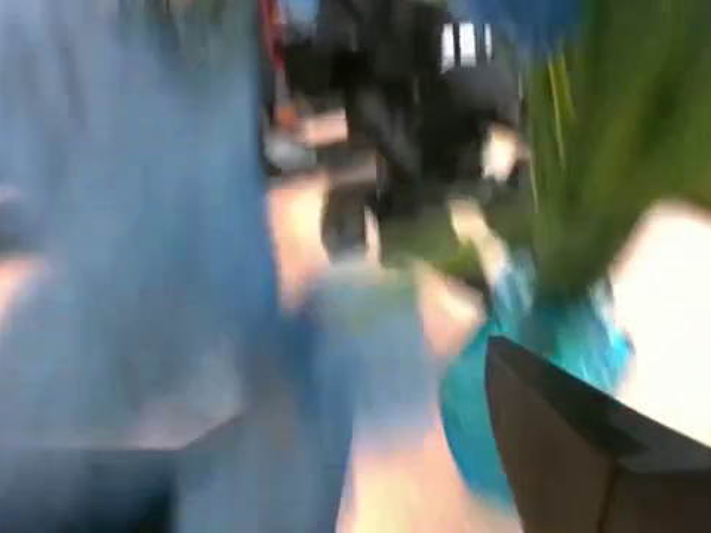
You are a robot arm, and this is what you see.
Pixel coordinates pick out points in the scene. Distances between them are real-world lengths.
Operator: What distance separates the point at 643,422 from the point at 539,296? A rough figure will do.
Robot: 4 inches
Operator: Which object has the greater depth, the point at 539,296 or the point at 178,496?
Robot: the point at 539,296
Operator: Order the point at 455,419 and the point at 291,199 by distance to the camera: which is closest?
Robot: the point at 455,419
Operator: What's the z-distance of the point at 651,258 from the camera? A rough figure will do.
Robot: 16 inches
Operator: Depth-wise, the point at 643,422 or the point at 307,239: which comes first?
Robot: the point at 643,422
